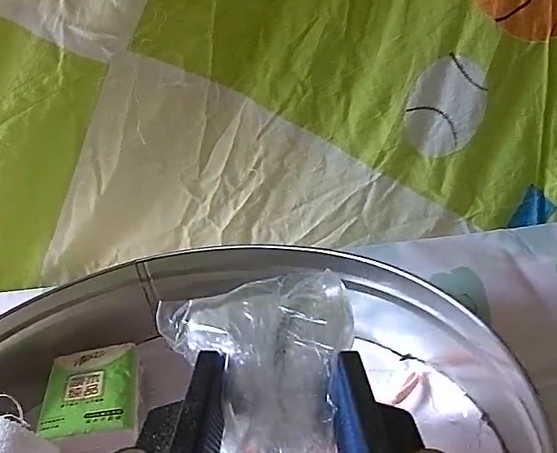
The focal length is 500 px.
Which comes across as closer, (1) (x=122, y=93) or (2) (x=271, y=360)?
(2) (x=271, y=360)

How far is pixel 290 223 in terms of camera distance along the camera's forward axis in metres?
0.37

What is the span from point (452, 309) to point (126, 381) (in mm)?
155

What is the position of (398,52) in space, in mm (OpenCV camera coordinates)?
(79, -115, 311)

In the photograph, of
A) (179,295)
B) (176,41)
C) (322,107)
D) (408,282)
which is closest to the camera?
(408,282)

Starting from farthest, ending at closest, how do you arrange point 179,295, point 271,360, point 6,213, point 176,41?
point 6,213, point 176,41, point 179,295, point 271,360

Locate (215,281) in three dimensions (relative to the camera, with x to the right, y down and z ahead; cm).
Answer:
(-3.5, 3.0, 27.2)

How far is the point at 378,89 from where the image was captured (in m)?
0.32

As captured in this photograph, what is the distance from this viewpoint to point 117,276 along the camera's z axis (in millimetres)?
270

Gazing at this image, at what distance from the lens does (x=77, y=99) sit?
32.0cm

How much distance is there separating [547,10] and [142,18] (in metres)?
0.27

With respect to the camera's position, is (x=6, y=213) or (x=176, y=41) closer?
(x=176, y=41)

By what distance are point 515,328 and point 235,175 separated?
218 mm

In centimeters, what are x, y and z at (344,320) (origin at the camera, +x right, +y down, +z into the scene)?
(1.7, 2.5, 13.0)

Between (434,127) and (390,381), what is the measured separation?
7.26 inches

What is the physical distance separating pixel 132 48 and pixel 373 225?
0.21m

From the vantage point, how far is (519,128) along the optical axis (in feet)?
1.05

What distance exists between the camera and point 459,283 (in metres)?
0.30

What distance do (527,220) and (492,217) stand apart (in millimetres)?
31

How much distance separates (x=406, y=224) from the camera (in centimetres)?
36.0

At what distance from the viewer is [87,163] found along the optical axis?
1.153 ft

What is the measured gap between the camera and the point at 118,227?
0.38 m

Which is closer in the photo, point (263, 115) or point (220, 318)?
point (220, 318)
